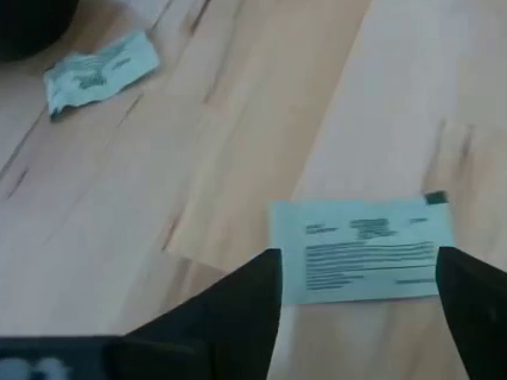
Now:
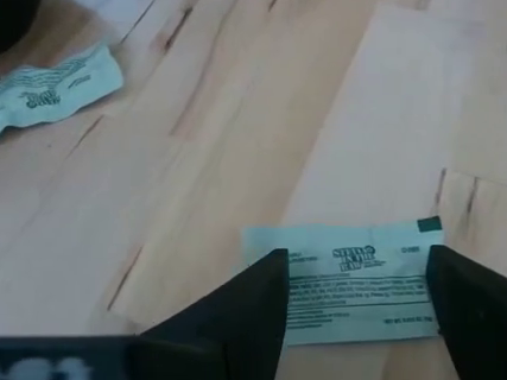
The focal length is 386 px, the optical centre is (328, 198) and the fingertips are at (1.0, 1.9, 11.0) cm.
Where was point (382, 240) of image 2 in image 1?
[394, 213]
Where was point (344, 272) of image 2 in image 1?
[360, 241]
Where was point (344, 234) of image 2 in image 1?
[359, 207]
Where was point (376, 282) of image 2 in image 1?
[388, 249]
